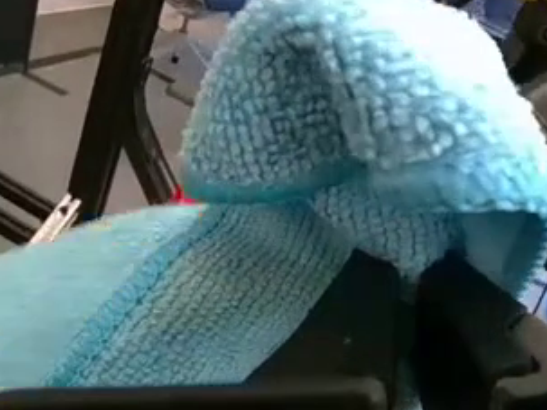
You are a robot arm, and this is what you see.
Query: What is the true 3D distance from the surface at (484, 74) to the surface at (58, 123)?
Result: Around 2.782 m.
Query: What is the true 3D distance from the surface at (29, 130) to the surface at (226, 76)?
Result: Around 2.666 m.
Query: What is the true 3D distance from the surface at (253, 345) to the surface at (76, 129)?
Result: Around 2.746 m.
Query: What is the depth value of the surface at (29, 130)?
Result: 2.553 m from the camera.
